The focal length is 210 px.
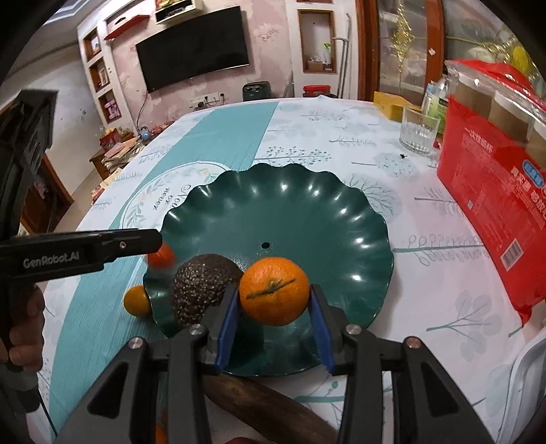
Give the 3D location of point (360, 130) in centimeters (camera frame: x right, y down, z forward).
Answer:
(19.0, -22.9, 38.8)

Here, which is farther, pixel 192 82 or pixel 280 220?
pixel 192 82

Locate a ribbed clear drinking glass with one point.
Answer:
(418, 132)

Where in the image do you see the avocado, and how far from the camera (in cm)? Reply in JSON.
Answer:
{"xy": [201, 287], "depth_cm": 12.5}

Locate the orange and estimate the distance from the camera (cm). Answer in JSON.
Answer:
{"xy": [273, 290], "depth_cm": 10.1}

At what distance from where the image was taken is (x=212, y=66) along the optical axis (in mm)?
1331

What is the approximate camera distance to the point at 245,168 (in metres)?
0.319

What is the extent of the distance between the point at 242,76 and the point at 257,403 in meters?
2.064

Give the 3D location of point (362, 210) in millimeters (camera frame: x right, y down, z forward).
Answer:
(93, -26, 204)

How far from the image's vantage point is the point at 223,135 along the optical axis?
1.414 feet

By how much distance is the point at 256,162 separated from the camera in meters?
0.327

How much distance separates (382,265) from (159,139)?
0.635 metres

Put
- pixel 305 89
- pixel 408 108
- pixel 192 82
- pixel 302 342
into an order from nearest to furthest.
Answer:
pixel 302 342 → pixel 408 108 → pixel 305 89 → pixel 192 82

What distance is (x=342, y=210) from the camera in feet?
0.716

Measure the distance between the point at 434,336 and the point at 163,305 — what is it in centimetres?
24.5

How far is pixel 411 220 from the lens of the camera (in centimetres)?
21.7

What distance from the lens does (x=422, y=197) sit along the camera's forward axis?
0.240 metres

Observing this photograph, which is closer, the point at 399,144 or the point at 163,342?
the point at 163,342

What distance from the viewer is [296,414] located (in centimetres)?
9.3

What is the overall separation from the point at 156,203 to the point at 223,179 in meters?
0.128

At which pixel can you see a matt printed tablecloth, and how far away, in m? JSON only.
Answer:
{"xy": [341, 137], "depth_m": 0.367}
